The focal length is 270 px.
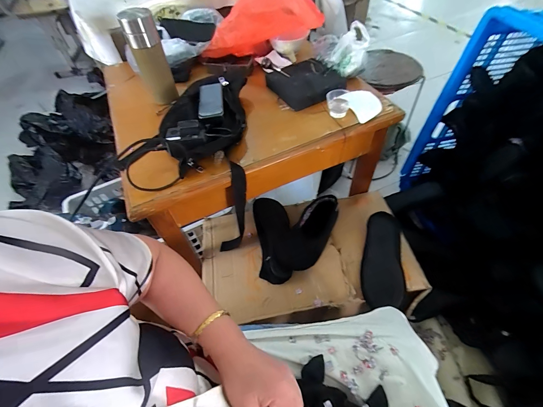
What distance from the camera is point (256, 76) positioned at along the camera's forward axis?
0.724m

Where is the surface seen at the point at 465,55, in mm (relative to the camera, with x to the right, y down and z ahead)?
(535, -407, 754)

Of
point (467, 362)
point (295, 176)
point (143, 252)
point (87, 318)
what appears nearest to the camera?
point (87, 318)

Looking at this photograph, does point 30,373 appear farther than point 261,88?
No

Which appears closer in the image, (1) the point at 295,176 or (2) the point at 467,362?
(1) the point at 295,176

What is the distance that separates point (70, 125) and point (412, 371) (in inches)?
70.82

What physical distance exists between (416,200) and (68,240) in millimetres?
956

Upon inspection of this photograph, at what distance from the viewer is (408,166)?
42.15 inches

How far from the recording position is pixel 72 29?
186.3 centimetres

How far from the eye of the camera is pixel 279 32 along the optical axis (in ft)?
2.371

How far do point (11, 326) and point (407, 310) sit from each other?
2.335 feet

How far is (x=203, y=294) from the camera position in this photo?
0.386m

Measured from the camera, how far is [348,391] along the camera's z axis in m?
0.418

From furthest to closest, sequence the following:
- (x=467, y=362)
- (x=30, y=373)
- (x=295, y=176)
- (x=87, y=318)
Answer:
(x=467, y=362)
(x=295, y=176)
(x=87, y=318)
(x=30, y=373)

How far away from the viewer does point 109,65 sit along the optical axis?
0.849 m

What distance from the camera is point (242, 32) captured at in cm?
72.0

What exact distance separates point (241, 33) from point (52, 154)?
1.145 meters

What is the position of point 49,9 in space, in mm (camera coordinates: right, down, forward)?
(-1518, -1325, 1868)

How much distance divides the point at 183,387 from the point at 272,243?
434 millimetres

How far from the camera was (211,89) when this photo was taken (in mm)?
631

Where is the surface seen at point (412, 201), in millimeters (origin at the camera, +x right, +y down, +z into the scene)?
(478, -7, 929)

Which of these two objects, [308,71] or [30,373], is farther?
[308,71]

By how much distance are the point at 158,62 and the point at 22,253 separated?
1.833ft
